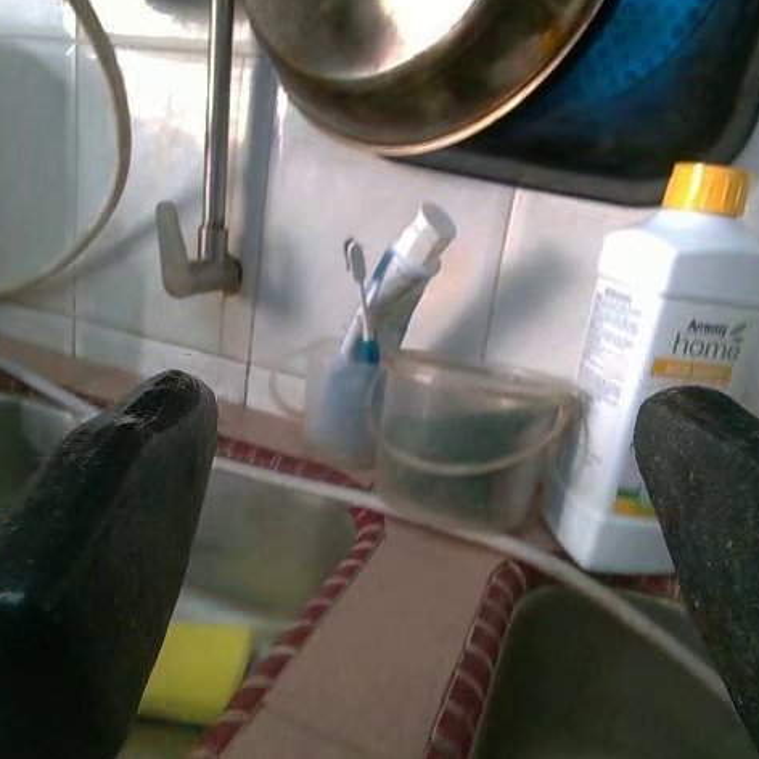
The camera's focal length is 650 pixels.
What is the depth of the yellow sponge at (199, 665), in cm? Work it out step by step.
Actual size ≈ 6.8 cm
Opposite edges: (181, 721), (213, 625)
Size in the image = √((213 - 181)² + (721 - 625)²) = 101 px
Distance from the camera = focal length × actual size / size in the image = 650 × 6.8 / 101 = 43.8 cm
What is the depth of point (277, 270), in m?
0.527
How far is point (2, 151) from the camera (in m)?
0.602
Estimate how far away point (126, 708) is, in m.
0.071
